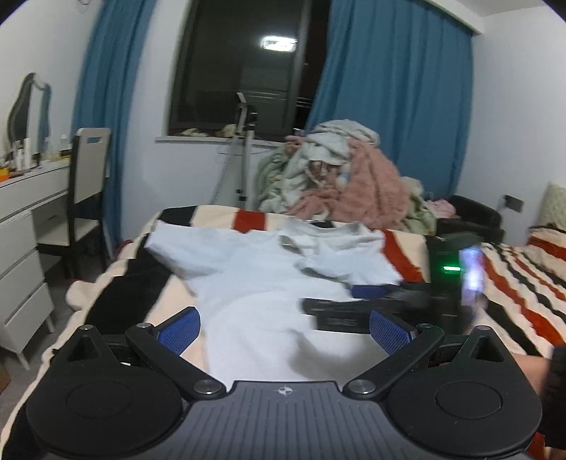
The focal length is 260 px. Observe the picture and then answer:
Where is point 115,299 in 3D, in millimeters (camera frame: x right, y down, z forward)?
(-246, 75, 314)

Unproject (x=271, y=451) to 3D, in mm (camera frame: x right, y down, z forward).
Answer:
(-3, 41, 41)

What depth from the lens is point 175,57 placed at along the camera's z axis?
138.0 centimetres

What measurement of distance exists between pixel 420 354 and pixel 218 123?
195.4 cm

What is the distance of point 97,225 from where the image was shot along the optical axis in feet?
4.009

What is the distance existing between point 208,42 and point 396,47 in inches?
55.27

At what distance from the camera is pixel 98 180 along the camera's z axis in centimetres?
110.1

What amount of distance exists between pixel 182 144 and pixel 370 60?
1497 mm

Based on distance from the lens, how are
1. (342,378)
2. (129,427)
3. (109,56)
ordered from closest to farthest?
(129,427), (342,378), (109,56)

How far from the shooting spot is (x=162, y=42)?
1.300 metres

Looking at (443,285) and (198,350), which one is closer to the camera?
(443,285)

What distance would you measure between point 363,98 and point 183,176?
1392mm

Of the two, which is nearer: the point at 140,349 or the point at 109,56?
the point at 140,349

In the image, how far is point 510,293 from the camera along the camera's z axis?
57.6cm

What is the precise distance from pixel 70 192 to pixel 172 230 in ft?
2.707

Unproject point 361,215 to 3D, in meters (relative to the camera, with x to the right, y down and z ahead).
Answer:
(0.363, -0.151, 1.245)

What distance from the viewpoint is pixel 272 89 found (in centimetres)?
167.5

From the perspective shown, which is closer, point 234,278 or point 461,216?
point 234,278

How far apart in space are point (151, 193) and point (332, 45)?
5.490ft

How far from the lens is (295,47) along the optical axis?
155.9 centimetres

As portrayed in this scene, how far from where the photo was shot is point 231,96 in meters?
1.652

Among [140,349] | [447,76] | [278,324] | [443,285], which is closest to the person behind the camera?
[140,349]

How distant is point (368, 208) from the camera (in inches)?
49.62
